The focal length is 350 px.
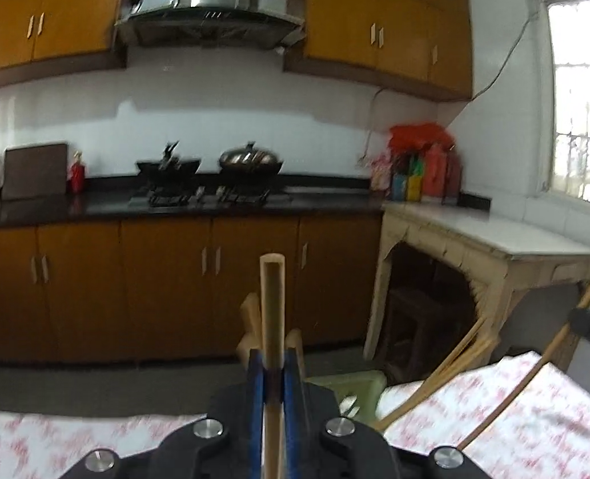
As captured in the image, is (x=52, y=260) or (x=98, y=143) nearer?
(x=52, y=260)

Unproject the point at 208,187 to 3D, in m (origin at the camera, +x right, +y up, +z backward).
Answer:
(-0.424, 0.261, -1.683)

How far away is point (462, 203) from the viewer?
206.8cm

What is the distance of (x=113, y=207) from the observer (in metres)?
1.342

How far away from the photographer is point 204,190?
5.216ft

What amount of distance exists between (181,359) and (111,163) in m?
1.126

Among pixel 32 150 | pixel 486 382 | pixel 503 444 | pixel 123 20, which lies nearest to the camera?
pixel 503 444

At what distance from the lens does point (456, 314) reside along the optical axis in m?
1.369

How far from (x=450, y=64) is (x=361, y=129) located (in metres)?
0.727

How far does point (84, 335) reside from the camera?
4.412 ft

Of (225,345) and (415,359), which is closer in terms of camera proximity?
(415,359)

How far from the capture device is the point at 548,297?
145.2 cm

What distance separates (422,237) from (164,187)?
115.9cm

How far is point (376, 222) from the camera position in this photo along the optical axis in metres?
1.662

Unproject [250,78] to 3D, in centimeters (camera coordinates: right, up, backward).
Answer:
(-24.1, 92.9, -185.4)

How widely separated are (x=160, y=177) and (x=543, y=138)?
1977 millimetres

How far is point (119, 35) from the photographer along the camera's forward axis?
4.383ft

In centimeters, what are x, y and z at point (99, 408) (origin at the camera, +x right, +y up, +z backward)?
(-80.6, -68.4, -115.8)

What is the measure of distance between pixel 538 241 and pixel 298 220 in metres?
1.012

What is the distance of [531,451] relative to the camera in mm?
392

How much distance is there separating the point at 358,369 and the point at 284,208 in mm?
873

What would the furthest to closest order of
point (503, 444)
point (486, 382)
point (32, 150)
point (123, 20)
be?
point (32, 150), point (123, 20), point (486, 382), point (503, 444)

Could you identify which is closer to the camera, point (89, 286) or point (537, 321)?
point (89, 286)
